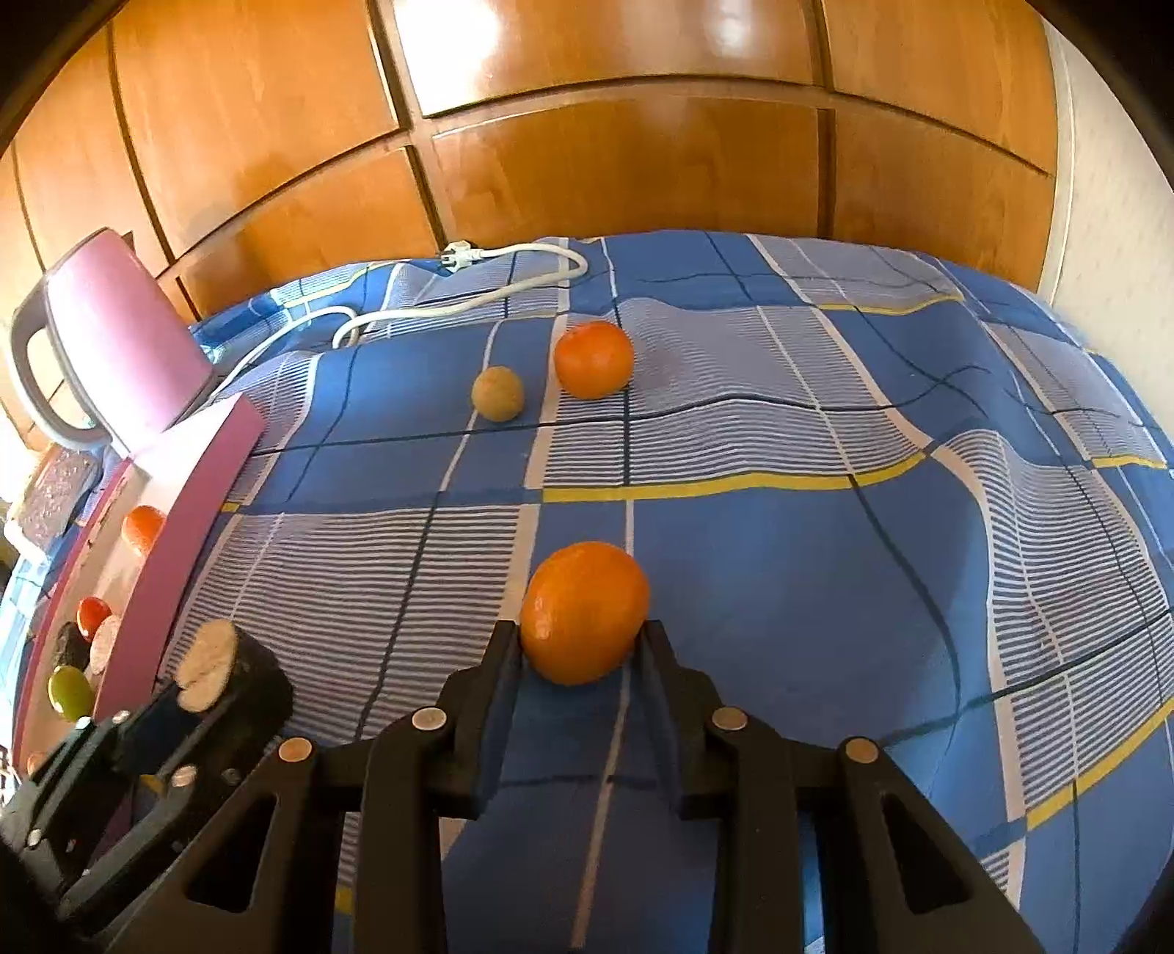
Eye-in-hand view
[request] Which is at less depth: the orange seen at <585, 607> or the small yellow fruit seen at <499, 395>?
[reply] orange
[request] How far off is the bedspread seen at <890, 508> from whoever took this picture? Report lengths in cm. Leave out the unit.
[reply] 14.5
[request] More than 7 centimetres wide: is that true of the orange seen at <585, 607>? Write 1 for yes and 0 for no.
[reply] 0
